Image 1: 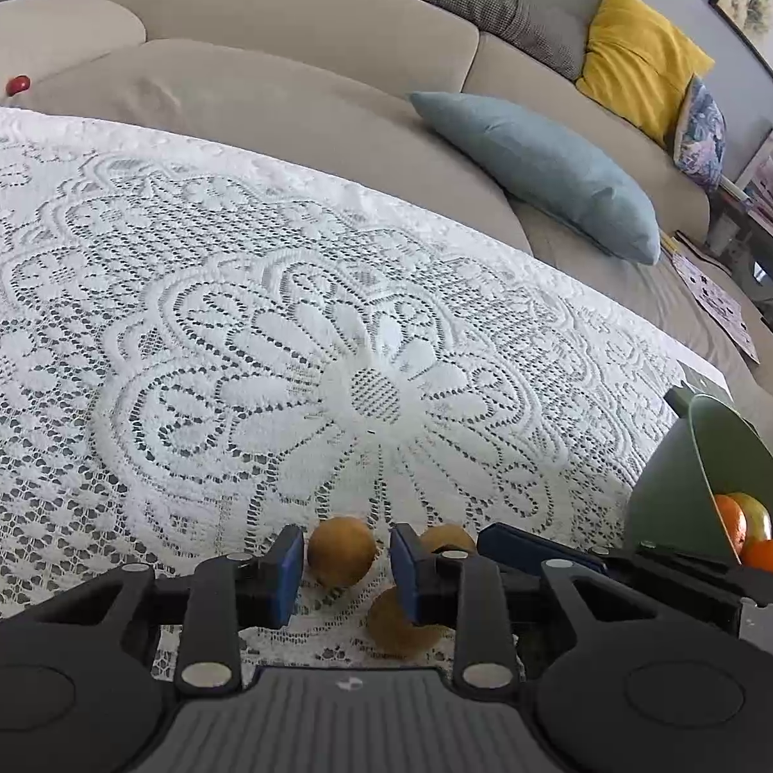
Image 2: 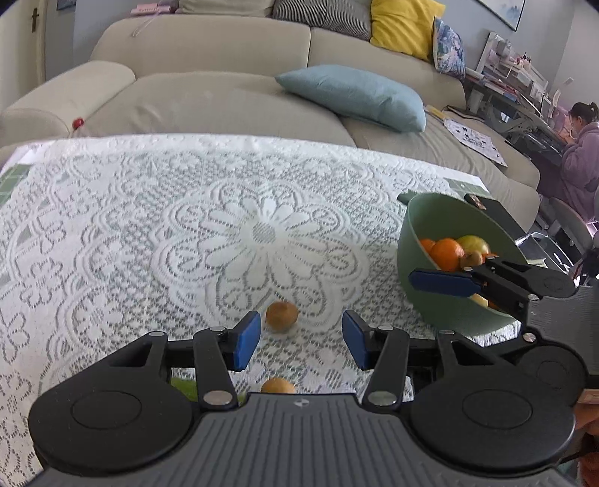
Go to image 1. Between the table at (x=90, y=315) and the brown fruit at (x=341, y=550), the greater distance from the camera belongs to the table.
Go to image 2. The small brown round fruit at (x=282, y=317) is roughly 28 millimetres across.
